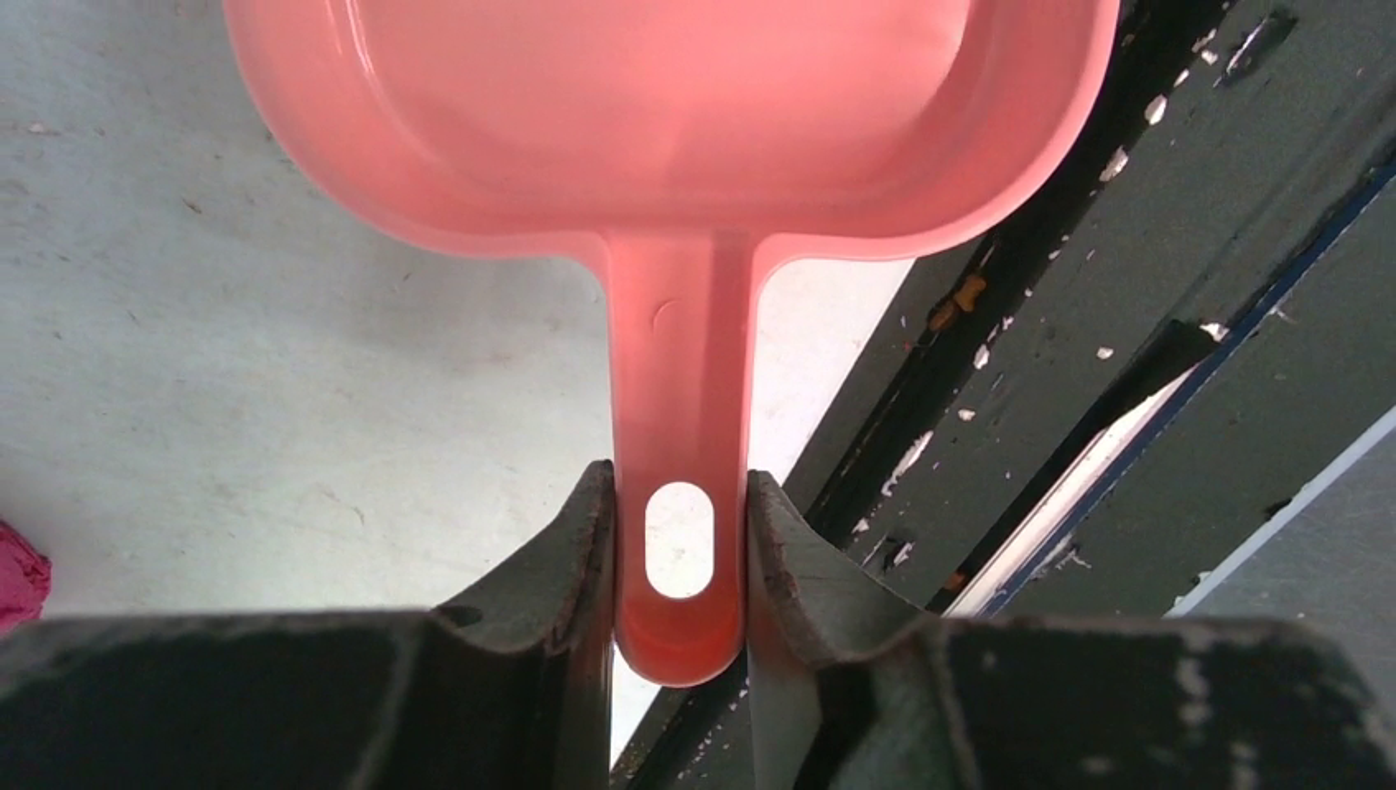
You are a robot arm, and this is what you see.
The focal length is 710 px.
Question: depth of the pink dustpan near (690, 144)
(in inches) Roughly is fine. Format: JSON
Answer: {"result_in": 5}

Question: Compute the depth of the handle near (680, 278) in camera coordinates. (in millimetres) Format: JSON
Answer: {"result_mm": 122}

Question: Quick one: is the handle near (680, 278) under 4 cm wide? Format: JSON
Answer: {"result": true}

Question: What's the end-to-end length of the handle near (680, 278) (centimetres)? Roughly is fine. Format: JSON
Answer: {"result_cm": 8}

